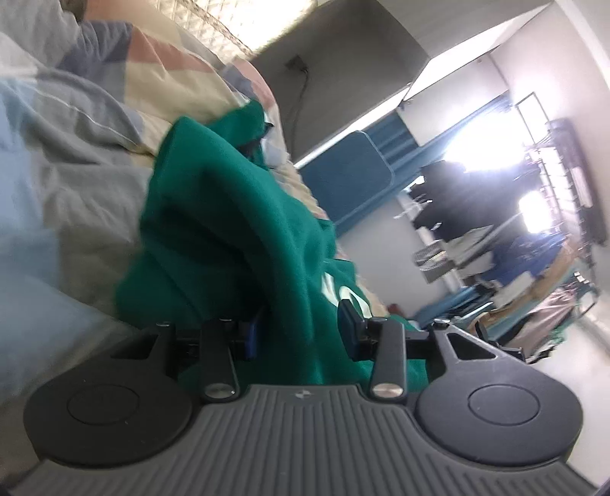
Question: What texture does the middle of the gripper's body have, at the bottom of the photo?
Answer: Parallel ridges

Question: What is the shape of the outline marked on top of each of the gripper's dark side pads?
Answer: Round or oval

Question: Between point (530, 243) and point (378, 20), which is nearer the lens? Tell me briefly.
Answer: Should be point (378, 20).

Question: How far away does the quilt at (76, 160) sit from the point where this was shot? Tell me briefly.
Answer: Roughly 21.9 cm.

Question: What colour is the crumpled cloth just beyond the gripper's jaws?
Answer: The crumpled cloth is green.

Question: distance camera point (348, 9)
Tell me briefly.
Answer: About 117.0 cm.

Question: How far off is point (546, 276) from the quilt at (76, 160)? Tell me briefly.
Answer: Around 241.7 cm, point to point.

